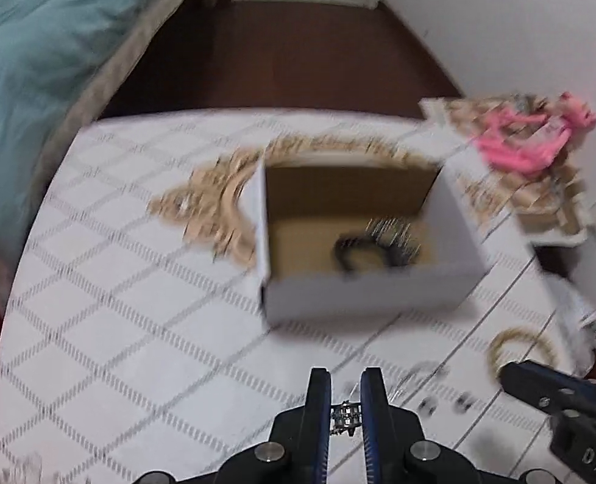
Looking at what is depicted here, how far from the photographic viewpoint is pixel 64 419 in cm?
23.9

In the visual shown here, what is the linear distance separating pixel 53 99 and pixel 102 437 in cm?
42.7

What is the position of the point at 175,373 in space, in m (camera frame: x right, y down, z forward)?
(-0.100, 0.102, 0.275)

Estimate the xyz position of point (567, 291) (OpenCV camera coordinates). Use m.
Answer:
(0.631, 0.104, 0.709)

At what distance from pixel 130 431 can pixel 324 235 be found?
0.250 metres

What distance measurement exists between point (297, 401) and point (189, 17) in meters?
2.199

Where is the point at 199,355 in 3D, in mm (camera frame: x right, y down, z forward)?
(-81, 89, 286)

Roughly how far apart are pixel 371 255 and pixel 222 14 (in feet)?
6.820

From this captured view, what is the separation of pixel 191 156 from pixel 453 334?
1.133 feet

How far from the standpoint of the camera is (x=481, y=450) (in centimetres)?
24.8

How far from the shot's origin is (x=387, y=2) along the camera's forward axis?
204.3 cm

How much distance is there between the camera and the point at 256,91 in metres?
1.327

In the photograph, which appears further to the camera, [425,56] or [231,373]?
[425,56]

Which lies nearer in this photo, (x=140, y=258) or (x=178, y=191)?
(x=140, y=258)

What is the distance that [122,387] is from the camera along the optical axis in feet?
0.861

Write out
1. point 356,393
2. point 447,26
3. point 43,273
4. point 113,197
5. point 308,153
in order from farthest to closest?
1. point 447,26
2. point 308,153
3. point 113,197
4. point 43,273
5. point 356,393

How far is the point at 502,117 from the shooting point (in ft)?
2.988

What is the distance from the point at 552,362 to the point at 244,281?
1.034 feet

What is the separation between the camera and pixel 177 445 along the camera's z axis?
0.241 m

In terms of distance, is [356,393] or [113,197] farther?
[113,197]

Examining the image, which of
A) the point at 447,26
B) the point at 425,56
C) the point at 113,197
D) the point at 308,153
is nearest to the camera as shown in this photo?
the point at 113,197

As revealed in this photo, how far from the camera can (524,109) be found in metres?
0.917

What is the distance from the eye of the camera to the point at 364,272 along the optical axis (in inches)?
13.43
